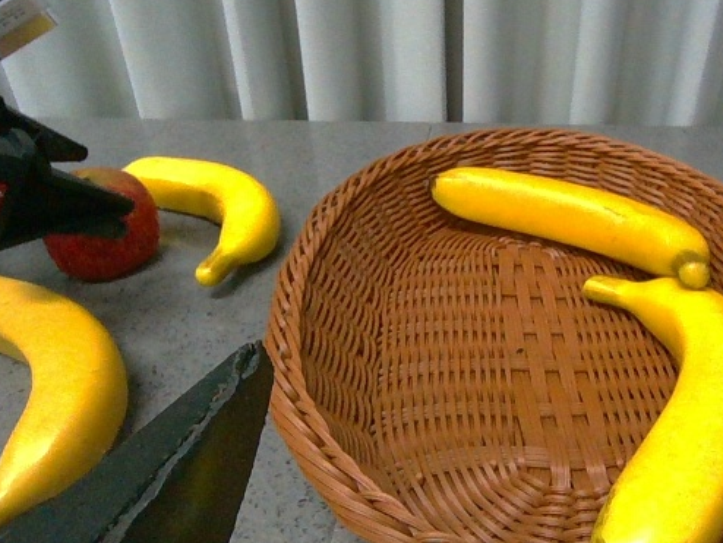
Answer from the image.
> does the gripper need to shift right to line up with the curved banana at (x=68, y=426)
No
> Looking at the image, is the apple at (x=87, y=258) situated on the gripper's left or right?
left
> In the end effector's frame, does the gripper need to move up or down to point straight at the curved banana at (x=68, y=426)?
down
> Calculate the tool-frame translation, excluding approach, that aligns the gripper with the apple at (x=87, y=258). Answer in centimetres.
left: 23, down: 13
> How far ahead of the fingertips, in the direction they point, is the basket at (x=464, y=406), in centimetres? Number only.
12
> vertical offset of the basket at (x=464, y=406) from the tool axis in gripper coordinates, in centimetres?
down: 14
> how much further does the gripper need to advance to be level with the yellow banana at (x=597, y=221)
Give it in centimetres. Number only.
23
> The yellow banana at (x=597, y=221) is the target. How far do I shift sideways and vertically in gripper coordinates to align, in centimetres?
right: 9, down: 11
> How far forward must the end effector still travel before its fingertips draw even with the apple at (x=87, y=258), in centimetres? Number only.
23
